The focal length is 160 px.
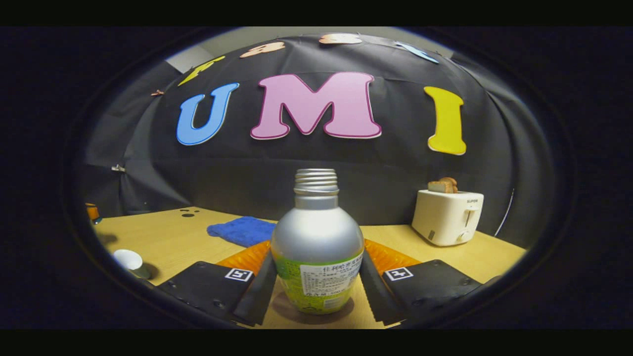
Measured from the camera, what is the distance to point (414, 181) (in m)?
0.41

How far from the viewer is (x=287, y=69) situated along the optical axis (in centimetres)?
39.7

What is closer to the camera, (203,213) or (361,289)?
(361,289)

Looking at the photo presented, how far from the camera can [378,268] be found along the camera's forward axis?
8.5 centimetres

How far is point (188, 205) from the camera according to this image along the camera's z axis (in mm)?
476

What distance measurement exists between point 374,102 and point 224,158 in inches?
19.70

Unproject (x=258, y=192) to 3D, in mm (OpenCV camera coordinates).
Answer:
(-181, 35, 457)

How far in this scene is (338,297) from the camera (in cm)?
9.5

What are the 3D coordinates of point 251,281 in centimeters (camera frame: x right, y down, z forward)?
(-3.7, 6.4, 6.7)

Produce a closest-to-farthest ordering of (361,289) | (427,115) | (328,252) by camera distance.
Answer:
(328,252), (361,289), (427,115)

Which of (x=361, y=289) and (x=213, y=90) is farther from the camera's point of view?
(x=213, y=90)

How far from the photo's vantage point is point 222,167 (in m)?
0.45

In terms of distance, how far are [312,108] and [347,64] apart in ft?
0.78

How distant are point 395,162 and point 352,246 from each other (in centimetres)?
39.4

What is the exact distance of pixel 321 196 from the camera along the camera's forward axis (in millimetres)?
91

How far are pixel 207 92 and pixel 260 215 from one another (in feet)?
1.81

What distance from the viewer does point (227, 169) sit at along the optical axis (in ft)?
1.47

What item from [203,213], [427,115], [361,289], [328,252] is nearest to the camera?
[328,252]

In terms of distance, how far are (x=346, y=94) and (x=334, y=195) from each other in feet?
1.38

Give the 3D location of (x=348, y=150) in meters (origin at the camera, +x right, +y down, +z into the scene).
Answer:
(0.083, -0.098, 0.413)

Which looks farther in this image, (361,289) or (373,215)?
(373,215)

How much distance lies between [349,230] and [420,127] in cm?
45.7

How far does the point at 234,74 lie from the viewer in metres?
0.39
